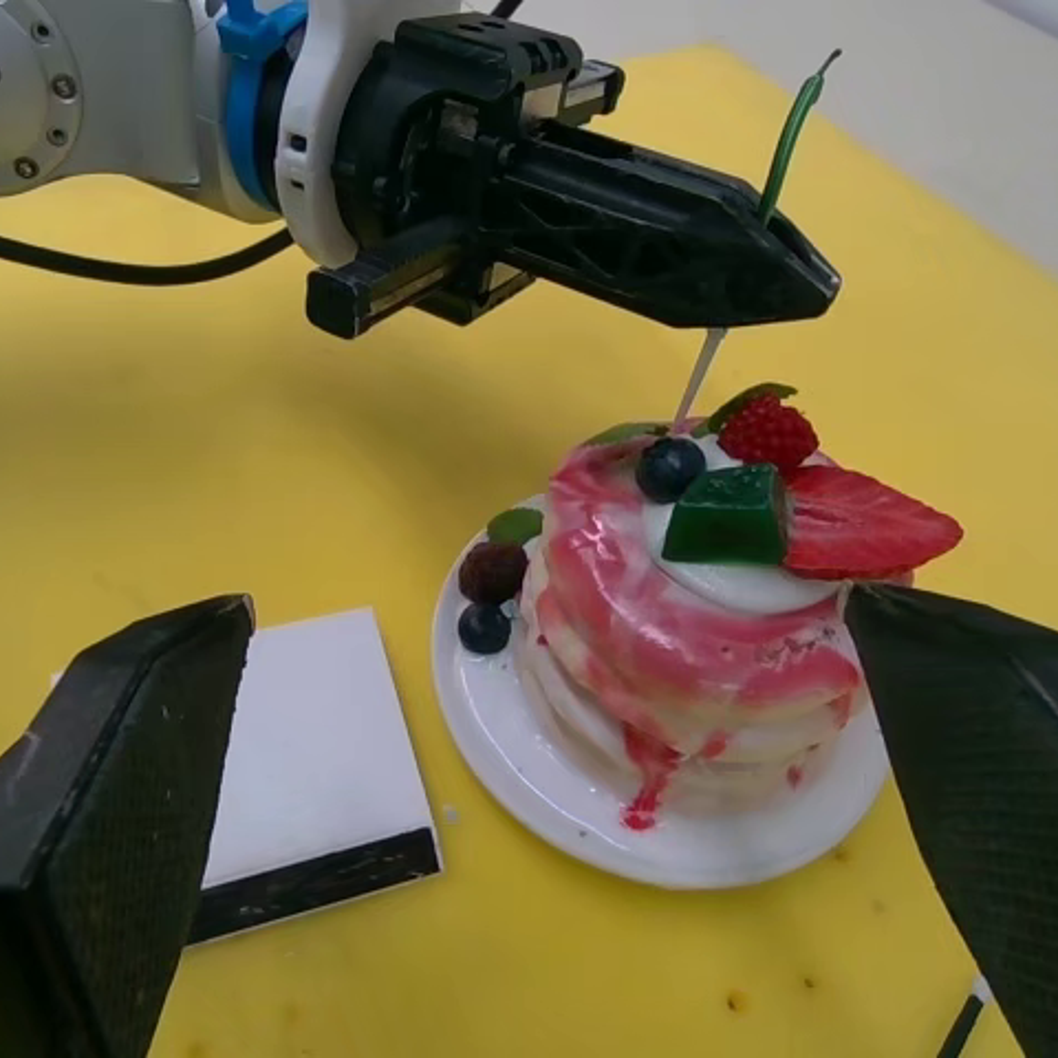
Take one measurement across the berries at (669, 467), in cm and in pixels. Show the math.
Actual size ≈ 1.5 cm
Endpoints: (640, 487), (700, 447)
Size in the image = √((700 − 640)² + (487 − 447)²) = 72 px
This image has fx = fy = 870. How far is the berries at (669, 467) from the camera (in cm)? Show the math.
Depth = focal length × actual size / size in the image = 870 × 1.5 / 72 = 18.1 cm
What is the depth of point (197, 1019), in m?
0.180
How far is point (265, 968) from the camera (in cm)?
18.8
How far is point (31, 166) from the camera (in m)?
0.206
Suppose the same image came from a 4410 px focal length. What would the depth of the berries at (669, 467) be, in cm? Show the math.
Depth = focal length × actual size / size in the image = 4410 × 1.5 / 72 = 91.9 cm
